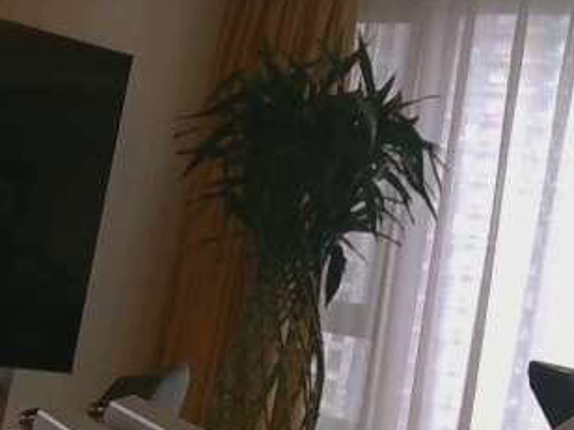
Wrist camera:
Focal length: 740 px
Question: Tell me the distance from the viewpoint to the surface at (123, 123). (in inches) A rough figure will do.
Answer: 99 inches.

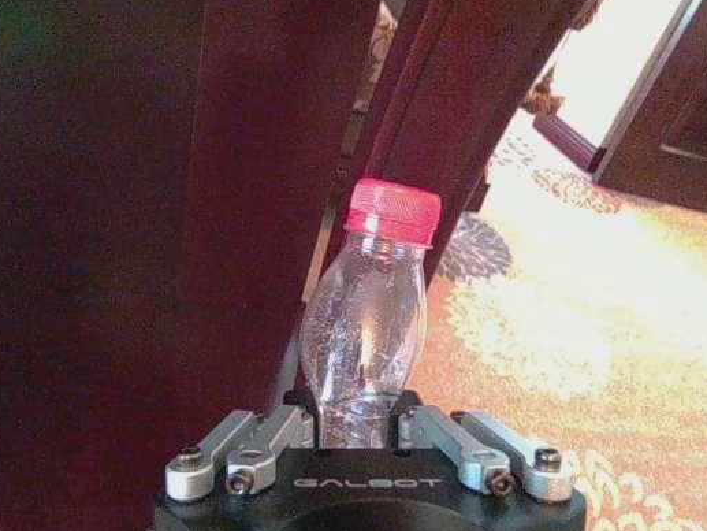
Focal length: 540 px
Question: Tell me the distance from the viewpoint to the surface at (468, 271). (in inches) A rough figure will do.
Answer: 47 inches.

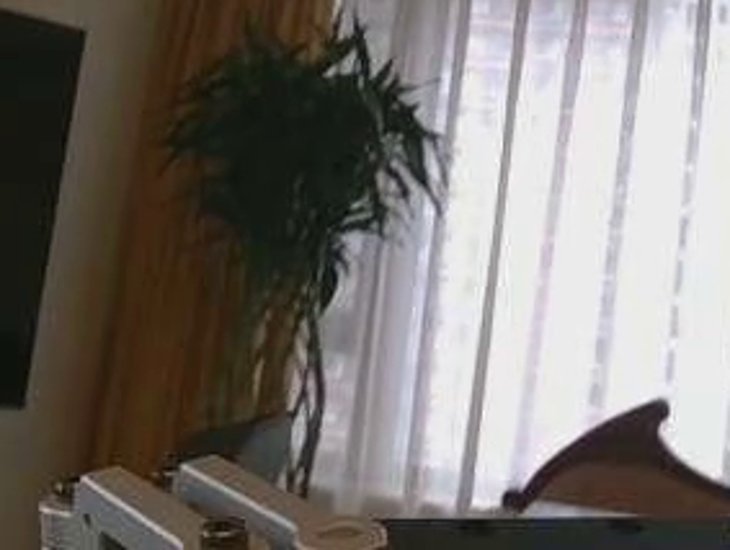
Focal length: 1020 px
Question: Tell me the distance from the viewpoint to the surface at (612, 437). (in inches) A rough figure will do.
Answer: 96 inches.

